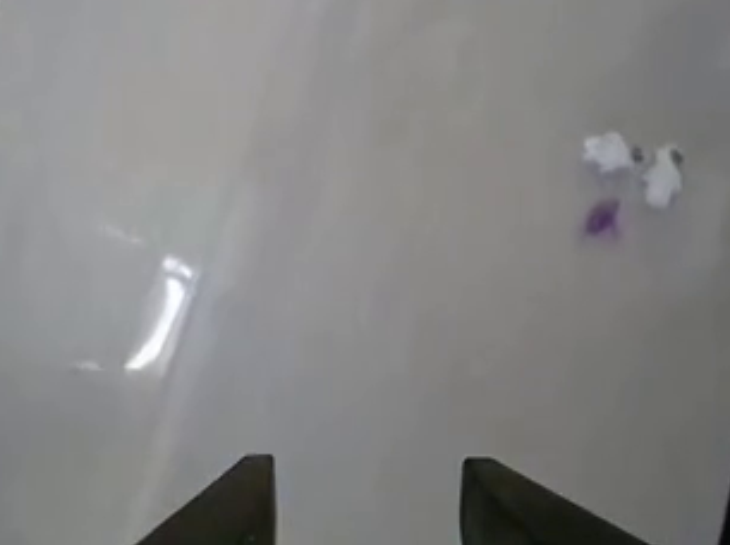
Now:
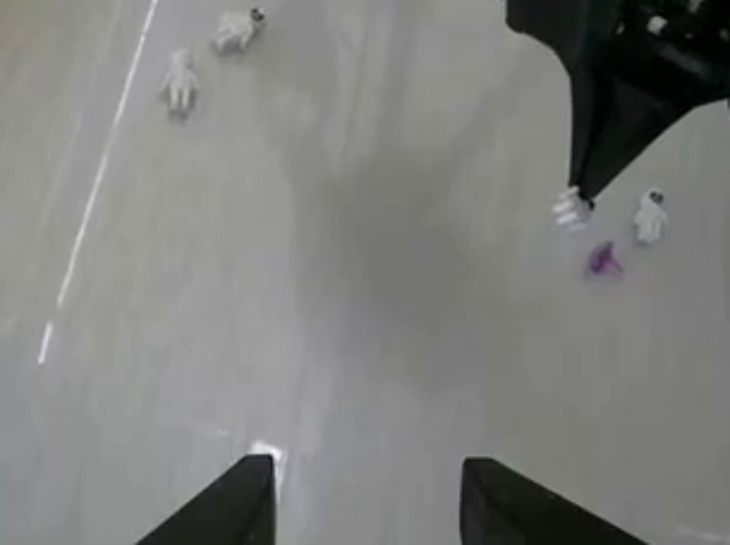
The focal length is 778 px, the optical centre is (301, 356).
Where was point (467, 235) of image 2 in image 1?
[464, 169]
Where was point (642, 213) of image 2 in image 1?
[655, 172]
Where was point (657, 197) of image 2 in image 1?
[675, 156]
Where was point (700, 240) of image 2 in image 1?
[704, 211]
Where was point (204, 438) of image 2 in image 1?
[124, 381]
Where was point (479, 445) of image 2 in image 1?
[430, 418]
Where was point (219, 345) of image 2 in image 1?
[155, 269]
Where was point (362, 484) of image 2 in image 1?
[297, 450]
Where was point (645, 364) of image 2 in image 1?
[617, 345]
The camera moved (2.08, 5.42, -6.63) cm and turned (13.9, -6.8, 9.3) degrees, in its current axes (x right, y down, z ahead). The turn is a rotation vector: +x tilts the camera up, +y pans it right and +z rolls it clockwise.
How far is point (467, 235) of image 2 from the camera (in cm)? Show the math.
Same point in image 1: (464, 169)
Lens distortion: small
With the camera's turn undone = (464, 169) rotated by (-13.9, 6.8, -9.3) degrees = (539, 327)
Disparity in y = 327 - 235 = 92 px
Pixels from centre = 327 - 356 = -29 px
Depth = (focal length * move down - pixels from centre * move ahead) / disparity = (778 * 5.42 - (-29) * (-6.63)) / 92 = (4216.76 - 192.27) / 92 = 4024.49 / 92 = 43.7 cm
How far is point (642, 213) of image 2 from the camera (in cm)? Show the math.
Same point in image 1: (655, 172)
Lens distortion: small
With the camera's turn undone = (655, 172) rotated by (-13.9, 6.8, -9.3) degrees = (737, 295)
Disparity in x = 737 - 642 = 95 px
Pixels from centre = 737 - 301 = 436 px
Depth = (focal length * move right - pixels from centre * move ahead) / disparity = (778 * 2.08 - 436 * (-6.63)) / 95 = (1618.24 - (-2890.68)) / 95 = 4508.92 / 95 = 47.5 cm
